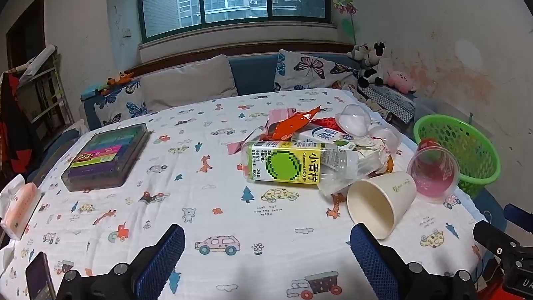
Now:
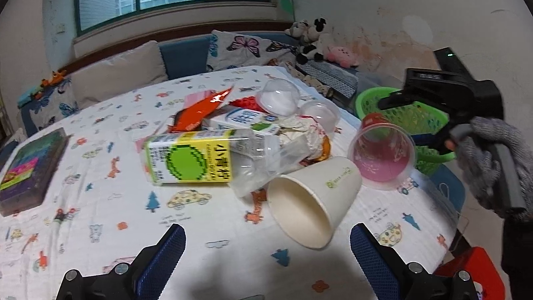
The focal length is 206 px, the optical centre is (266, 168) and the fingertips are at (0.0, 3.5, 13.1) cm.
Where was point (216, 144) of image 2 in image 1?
[311, 153]
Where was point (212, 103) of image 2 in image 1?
[302, 120]
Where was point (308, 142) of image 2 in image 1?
[379, 158]
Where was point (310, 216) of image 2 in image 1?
[376, 216]
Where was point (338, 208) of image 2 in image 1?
[400, 210]
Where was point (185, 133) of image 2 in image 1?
[282, 142]
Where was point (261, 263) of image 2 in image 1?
[337, 247]
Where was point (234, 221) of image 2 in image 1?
[318, 215]
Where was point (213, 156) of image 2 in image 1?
[307, 162]
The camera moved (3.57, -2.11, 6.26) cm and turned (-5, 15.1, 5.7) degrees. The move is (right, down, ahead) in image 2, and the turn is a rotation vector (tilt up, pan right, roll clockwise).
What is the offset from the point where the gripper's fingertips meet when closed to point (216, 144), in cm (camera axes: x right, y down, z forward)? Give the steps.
Match in image 1: (311, 153)
Lens distortion: too large to triangulate
Depth by eye ≈ 20.5 cm
Right of the camera = (x - centre x) · depth / focal length = (216 - 266) · 20.5 / 206 = -5.0 cm
Down from the camera = (y - centre y) · depth / focal length = (144 - 168) · 20.5 / 206 = -2.4 cm
Offset = (right, down, depth) - fingertips = (-5.0, -2.4, 20.5) - (0.0, 3.5, 13.1) = (-5.0, -5.9, 7.4) cm
Would closing now pinch that exact spot? no
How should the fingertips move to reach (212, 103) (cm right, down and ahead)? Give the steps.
Match in image 1: (302, 120)
Lens distortion: too large to triangulate
Depth by eye ≈ 26.0 cm
Right of the camera ≈ -7.1 cm
Down from the camera ≈ -8.6 cm
Offset = (right, down, depth) - fingertips = (-7.1, -8.6, 26.0) - (0.0, 3.5, 13.1) = (-7.1, -12.1, 12.9) cm
Would closing now pinch that exact spot? no
